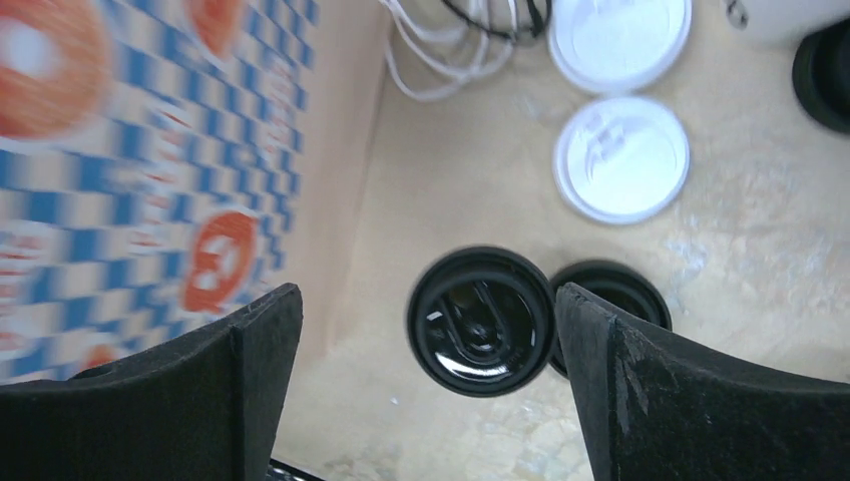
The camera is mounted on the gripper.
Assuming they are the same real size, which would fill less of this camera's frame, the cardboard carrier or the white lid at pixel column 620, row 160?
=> the white lid
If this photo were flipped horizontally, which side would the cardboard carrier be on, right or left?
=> right
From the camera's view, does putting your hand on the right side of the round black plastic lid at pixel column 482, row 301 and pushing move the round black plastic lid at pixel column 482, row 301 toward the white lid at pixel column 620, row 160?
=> no
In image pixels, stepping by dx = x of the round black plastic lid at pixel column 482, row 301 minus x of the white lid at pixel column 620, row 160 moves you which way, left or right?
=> left
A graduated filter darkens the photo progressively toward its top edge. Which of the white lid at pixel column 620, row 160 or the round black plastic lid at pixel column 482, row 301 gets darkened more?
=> the white lid
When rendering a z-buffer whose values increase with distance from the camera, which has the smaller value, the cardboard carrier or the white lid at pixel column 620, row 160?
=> the cardboard carrier
